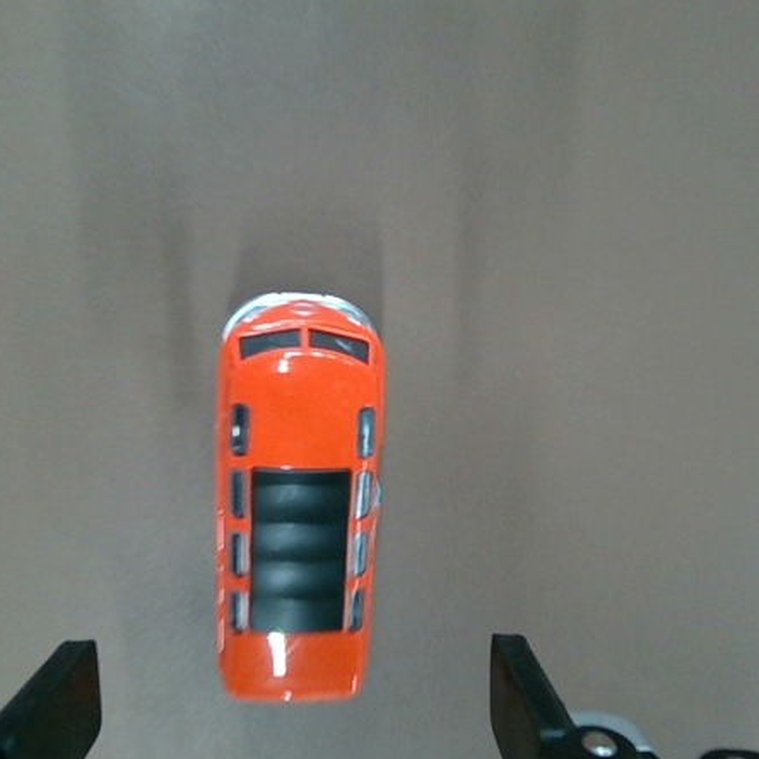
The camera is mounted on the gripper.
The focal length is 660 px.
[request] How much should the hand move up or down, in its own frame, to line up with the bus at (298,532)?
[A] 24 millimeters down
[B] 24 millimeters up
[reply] B
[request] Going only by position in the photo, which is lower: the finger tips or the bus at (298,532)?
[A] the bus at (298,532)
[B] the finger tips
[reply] B
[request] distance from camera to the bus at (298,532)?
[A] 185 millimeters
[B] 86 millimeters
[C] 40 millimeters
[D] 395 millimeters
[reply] A
